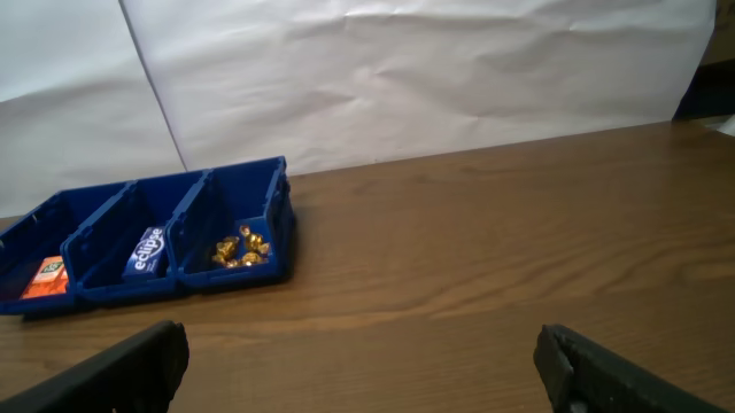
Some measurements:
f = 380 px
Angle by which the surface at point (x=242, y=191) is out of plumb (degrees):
1
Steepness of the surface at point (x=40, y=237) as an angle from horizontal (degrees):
86
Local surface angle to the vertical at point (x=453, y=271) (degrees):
90
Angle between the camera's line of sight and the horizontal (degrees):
29
